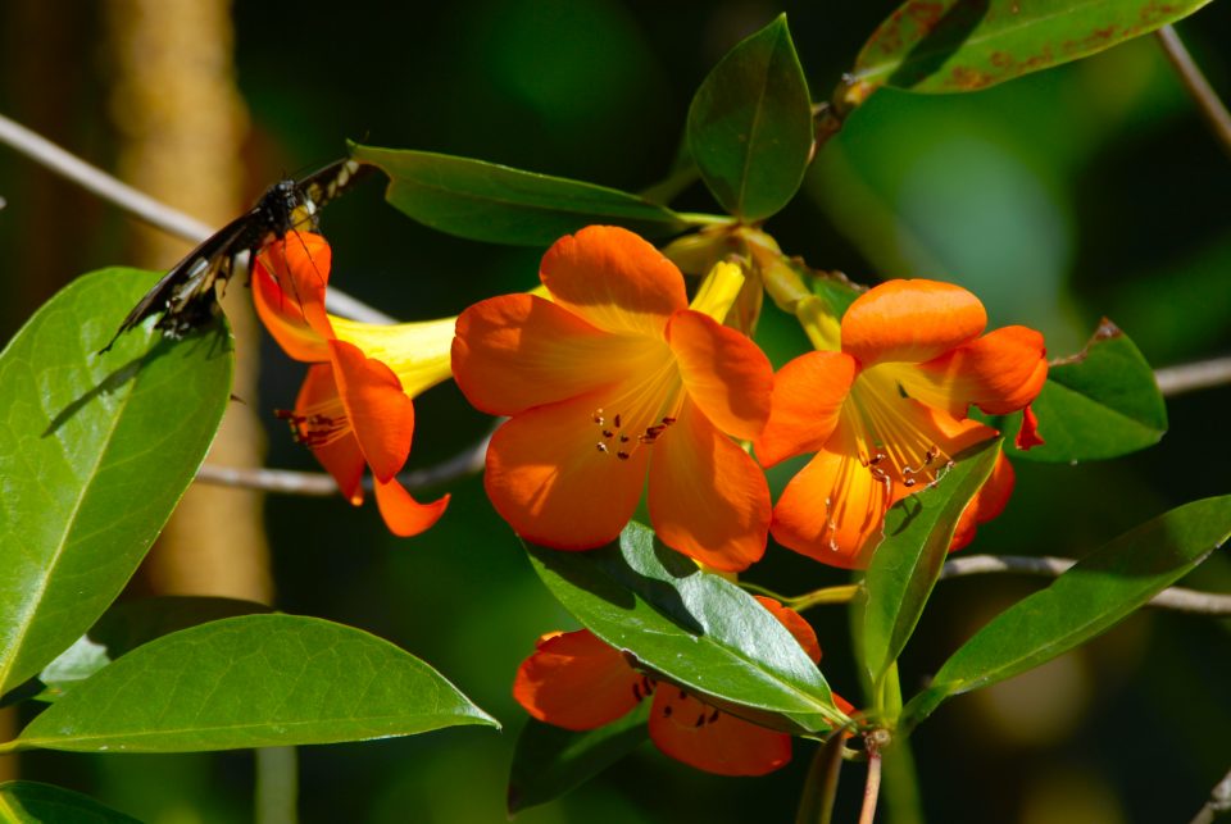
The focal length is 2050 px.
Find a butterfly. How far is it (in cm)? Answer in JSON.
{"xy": [232, 245], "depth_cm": 37.1}
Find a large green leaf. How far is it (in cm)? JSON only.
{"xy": [508, 200], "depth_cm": 39.1}
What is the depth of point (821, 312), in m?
0.388
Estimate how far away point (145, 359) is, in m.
0.369
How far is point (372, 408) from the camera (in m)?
0.357
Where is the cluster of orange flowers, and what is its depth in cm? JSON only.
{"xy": [658, 431], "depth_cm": 37.6}
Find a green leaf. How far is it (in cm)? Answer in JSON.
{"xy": [253, 691], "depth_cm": 33.0}
